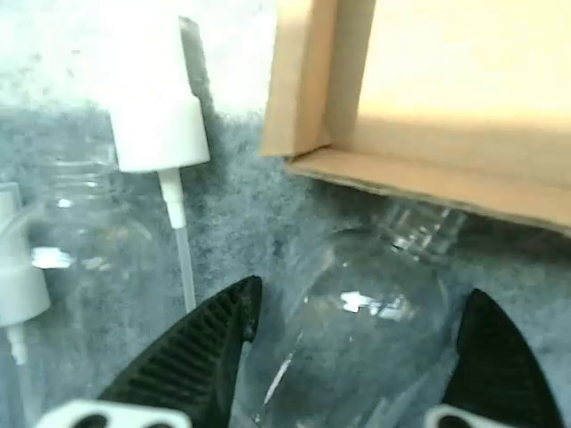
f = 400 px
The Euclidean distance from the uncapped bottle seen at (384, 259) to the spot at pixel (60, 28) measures 0.11 m.
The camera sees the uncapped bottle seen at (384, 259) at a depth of 0.12 m.
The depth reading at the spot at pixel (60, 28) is 0.11 m.
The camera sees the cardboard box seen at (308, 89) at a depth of 0.08 m.
